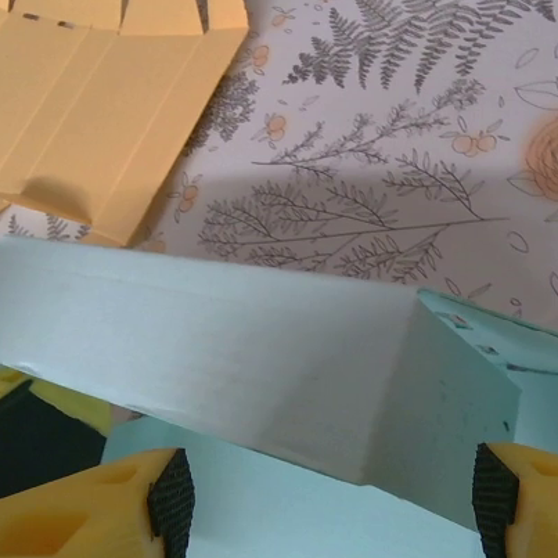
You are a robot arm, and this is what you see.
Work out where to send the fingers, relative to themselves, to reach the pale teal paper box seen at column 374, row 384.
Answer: right by 0.3 inches, up by 0.4 inches and forward by 0.5 inches
